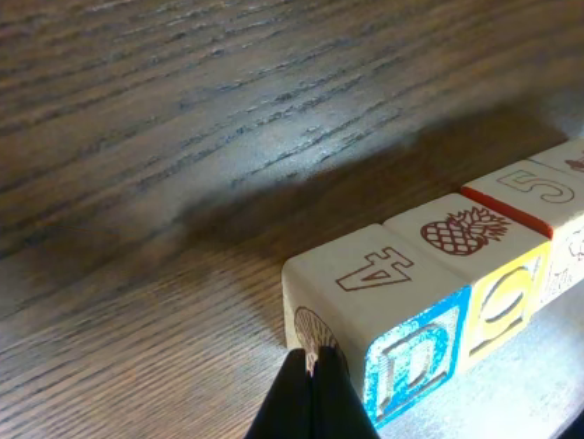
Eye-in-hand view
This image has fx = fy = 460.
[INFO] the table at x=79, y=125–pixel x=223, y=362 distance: 6cm
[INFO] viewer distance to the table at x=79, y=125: 7cm
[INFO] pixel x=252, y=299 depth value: 11cm
